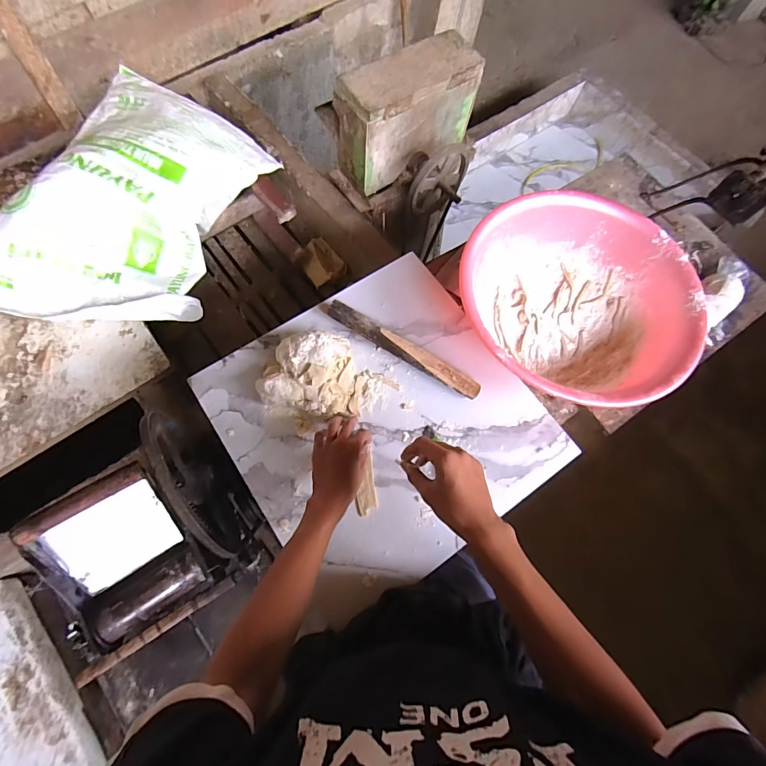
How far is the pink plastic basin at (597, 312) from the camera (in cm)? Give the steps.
Edges: (460, 298), (705, 299)
Real span ≈ 44.5 cm
Span in pixels = √((705 − 460)² + (299 − 298)²) = 245 px
Focal length ≈ 400 px
Distance = focal length × real span / span in pixels = 400 × 44.5 / 245 = 72.7 cm
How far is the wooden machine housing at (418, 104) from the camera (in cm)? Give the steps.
Edges: (337, 147), (483, 58)
Real span ≈ 42.7 cm
Span in pixels = √((483 − 337)² + (147 − 58)²) = 171 px
Distance = focal length × real span / span in pixels = 400 × 42.7 / 171 = 99.9 cm
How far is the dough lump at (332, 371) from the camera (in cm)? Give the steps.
Edges: (274, 357), (397, 388)
Real span ≈ 21.4 cm
Span in pixels = √((397 − 274)² + (388 − 357)²) = 127 px
Distance = focal length × real span / span in pixels = 400 × 21.4 / 127 = 67.4 cm
